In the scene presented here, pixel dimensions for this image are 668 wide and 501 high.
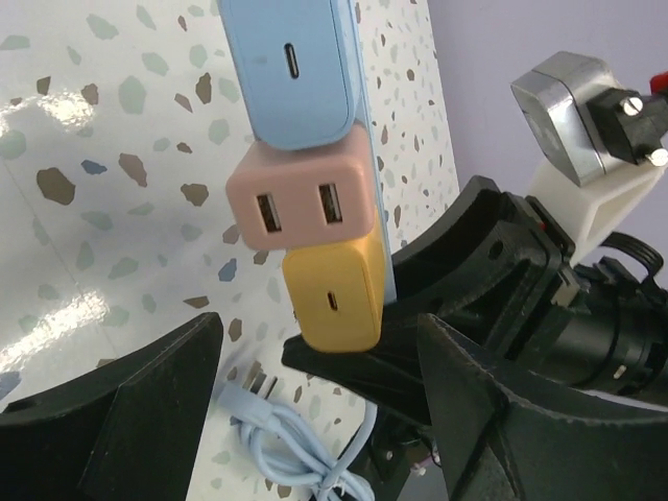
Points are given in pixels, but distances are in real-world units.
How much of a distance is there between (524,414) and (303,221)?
7.4 centimetres

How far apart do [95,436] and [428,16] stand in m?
0.581

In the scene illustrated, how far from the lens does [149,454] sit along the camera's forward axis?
91 mm

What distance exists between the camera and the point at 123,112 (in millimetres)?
222

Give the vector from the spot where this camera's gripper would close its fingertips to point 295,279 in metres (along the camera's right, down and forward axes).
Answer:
(-0.006, -0.017, -0.021)

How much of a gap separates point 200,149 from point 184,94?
0.034 m

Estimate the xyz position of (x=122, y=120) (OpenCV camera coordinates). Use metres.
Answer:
(-0.120, -0.073, 0.222)

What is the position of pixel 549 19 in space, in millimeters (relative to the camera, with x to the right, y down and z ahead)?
(254, -285, 489)

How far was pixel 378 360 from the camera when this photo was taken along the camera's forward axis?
18.5 centimetres

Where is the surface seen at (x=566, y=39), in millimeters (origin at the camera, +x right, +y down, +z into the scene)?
(274, -261, 489)

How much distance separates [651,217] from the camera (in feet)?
1.761

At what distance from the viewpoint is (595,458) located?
5.0 cm

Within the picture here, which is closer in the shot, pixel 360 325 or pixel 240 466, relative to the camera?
pixel 360 325

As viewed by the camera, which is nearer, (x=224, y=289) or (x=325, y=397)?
(x=224, y=289)

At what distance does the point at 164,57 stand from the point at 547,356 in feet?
0.854

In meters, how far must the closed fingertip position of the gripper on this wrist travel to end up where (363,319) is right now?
0.021

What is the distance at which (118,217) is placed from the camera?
0.221 metres

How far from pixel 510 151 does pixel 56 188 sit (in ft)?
1.818

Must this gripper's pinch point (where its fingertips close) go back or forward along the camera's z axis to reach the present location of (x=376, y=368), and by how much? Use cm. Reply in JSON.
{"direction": "forward", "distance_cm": 4.0}

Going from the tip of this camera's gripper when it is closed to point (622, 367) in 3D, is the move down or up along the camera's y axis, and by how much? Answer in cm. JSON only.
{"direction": "down", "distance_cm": 2.5}

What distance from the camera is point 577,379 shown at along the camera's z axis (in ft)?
0.598

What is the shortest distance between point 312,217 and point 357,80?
0.127 ft

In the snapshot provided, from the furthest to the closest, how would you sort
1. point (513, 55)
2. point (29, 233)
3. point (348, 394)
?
point (513, 55) > point (348, 394) > point (29, 233)

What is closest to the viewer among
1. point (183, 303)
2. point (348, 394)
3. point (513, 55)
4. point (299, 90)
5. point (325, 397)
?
point (299, 90)

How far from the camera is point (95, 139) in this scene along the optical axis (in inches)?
8.30

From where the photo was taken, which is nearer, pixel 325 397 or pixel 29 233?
pixel 29 233

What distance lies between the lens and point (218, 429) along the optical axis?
0.906 ft
